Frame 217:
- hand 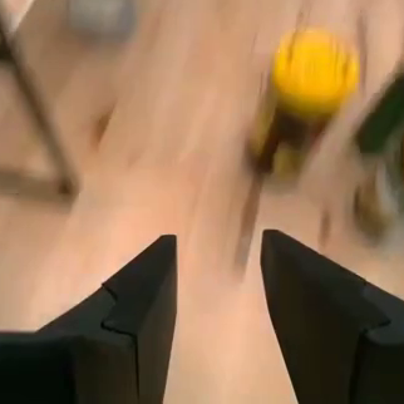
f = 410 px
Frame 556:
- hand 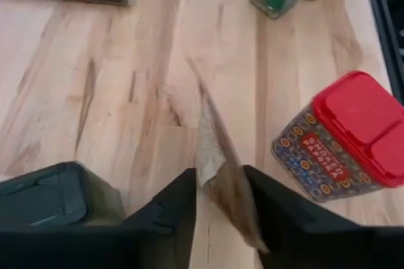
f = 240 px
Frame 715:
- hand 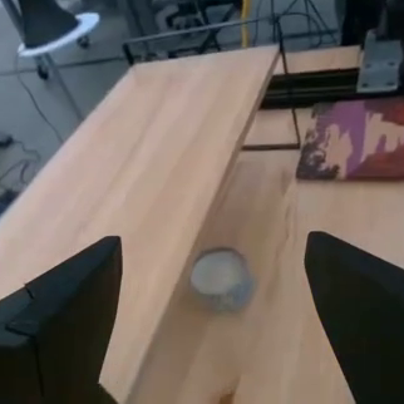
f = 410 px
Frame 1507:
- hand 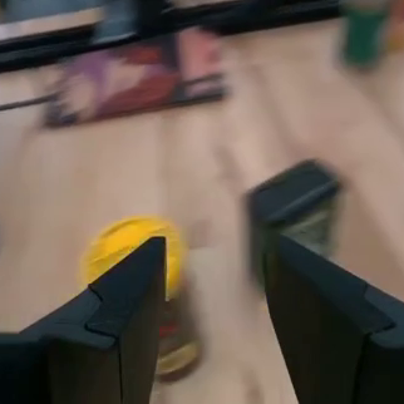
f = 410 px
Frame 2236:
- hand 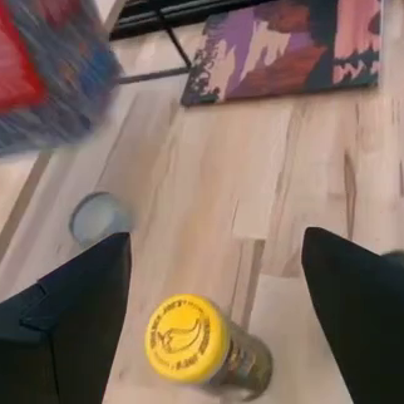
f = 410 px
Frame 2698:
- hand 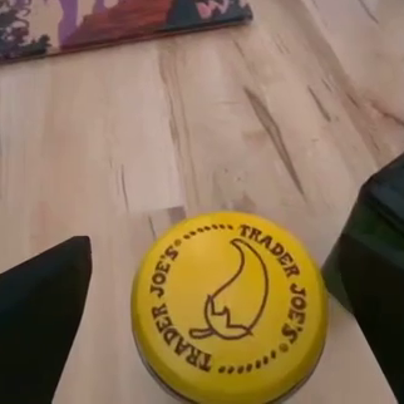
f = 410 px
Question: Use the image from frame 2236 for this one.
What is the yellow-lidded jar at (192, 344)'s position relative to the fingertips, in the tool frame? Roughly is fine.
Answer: 1 cm left, 10 cm down and 8 cm forward, gripper frame.

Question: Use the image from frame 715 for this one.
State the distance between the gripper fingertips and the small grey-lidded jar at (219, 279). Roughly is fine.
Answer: 28 cm from the fingertips.

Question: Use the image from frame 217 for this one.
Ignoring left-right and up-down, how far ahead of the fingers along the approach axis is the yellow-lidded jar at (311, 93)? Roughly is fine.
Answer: Roughly 12 cm ahead of the tips.

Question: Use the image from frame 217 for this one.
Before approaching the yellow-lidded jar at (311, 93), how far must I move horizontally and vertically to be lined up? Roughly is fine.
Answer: Move the gripper 6 cm right and 3 cm up.

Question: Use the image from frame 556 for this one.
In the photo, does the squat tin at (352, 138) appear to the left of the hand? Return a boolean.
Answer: False

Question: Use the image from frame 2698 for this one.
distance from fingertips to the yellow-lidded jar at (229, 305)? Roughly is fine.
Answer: About 2 cm.

